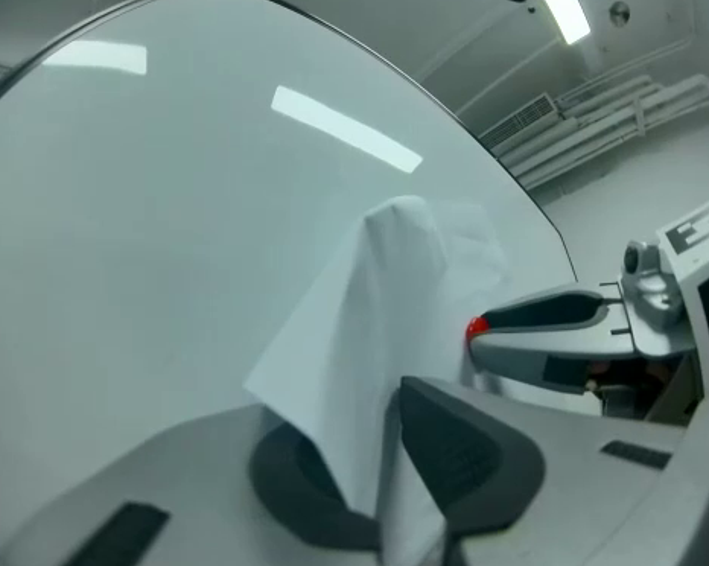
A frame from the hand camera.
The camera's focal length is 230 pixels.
Input: Range to the spot at pixel (530, 236), in millimeters? Tell me briefly.
Output: 358mm.
Input: Can you measure the paper @ (359, 337) to the spot at pixel (467, 302), in millimeters? Tell me briefly.
Output: Just about 102mm.
Input: How far away does the paper @ (359, 337) sit from the point where this was shot, in millimeters? Tell me briefly.
Output: That's 121mm.
Input: Could you check which is nearer to the camera, the spot at pixel (467, 302) or the spot at pixel (486, 251)? Tell me briefly.
Output: Should be the spot at pixel (467, 302).
Input: Is the spot at pixel (461, 320) more than 90mm from where the picture was taken?
Output: yes
Input: What's the depth of the spot at pixel (356, 263) in this frame, in millimeters? Tell me briefly.
Output: 133mm.
Input: How far from the camera would you say the spot at pixel (575, 300) is, in millimeters? Tell me briefly.
Output: I'd estimate 121mm.
